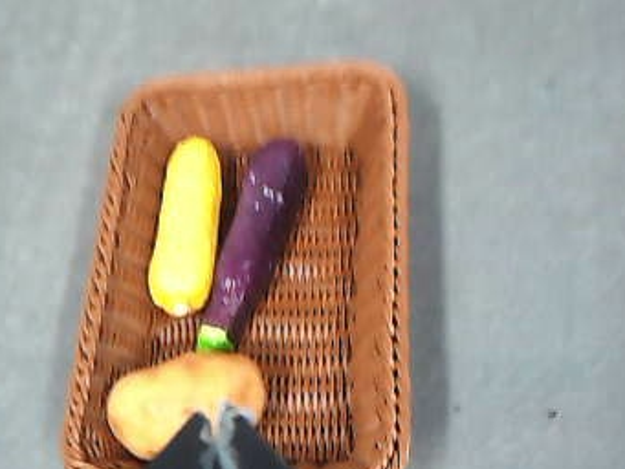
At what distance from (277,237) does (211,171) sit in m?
0.068

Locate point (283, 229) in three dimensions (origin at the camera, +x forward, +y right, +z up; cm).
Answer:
(52.7, -1.9, 0.3)

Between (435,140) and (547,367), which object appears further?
(435,140)

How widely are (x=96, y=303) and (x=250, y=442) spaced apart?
0.390 meters

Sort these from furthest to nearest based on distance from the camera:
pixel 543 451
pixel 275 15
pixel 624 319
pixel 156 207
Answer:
1. pixel 275 15
2. pixel 156 207
3. pixel 624 319
4. pixel 543 451

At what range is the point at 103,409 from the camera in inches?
18.42

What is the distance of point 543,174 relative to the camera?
1.883 feet

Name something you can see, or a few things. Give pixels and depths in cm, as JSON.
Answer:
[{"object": "basket", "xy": [365, 294], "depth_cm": 51.0}]

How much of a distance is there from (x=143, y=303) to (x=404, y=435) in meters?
0.191

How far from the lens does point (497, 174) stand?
577mm

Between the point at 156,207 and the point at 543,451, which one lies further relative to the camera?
the point at 156,207

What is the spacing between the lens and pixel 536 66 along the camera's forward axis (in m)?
0.617

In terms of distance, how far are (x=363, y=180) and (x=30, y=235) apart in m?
0.245

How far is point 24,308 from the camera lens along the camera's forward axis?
0.560 metres

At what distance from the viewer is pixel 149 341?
525 millimetres

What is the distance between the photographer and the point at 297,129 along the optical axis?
577mm

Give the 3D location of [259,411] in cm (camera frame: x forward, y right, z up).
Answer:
(46.6, -3.0, -10.1)

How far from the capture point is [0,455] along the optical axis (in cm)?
51.1
